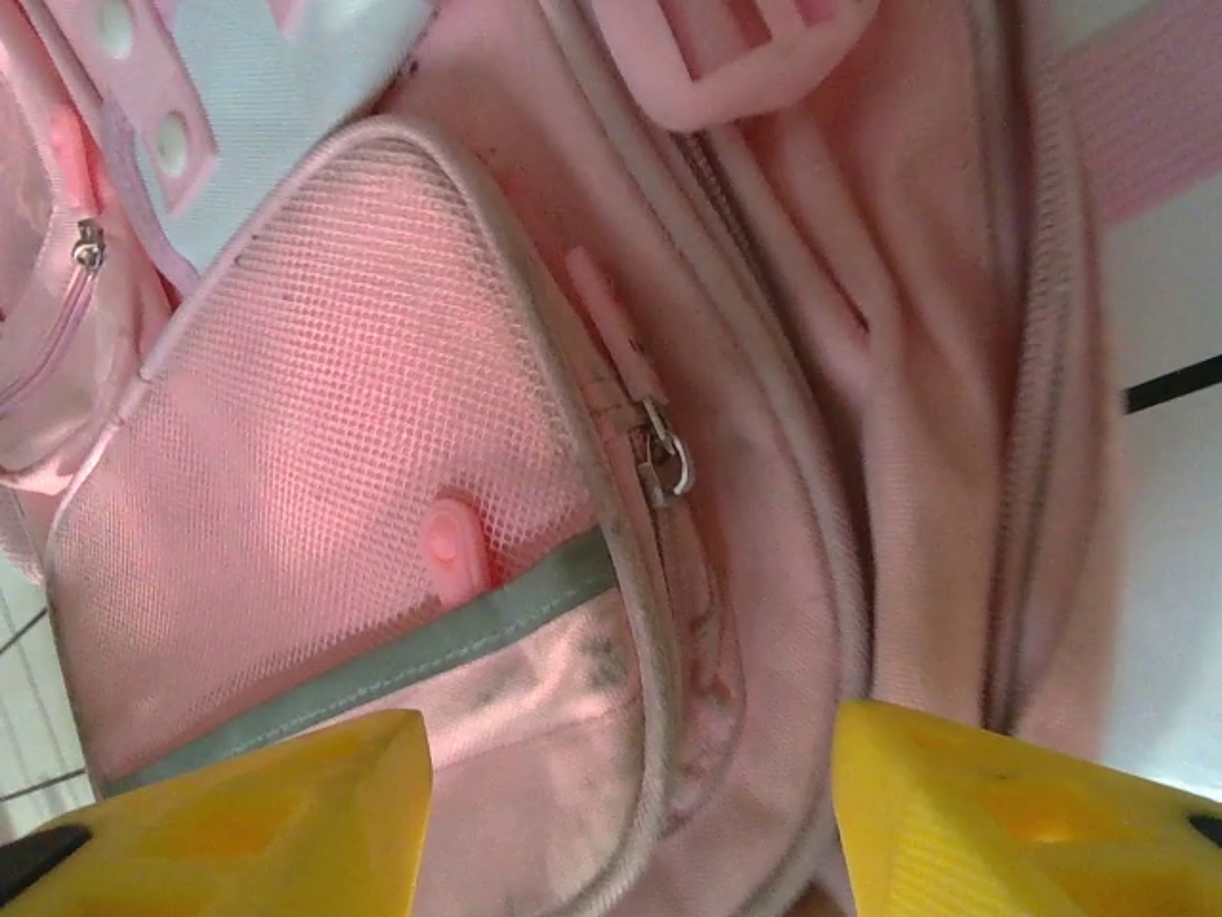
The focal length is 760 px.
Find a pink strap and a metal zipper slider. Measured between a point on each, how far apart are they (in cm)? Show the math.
Pink strap: pixel (1148, 77), depth ~ 10.9 cm
Metal zipper slider: pixel (90, 239), depth ~ 20.7 cm
Difference in the image plane ~ 22.3 cm
Depth difference = 20.7 - 10.9 = 9.8 cm
Total distance = sqrt(difference in the image plane**2 + depth difference**2) = sqrt(22.3**2 + 9.8**2) = 24.4 cm
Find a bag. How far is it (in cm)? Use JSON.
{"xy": [558, 425], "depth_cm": 11.7}
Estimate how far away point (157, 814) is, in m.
0.07
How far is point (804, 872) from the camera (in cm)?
12.3
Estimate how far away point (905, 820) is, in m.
0.07
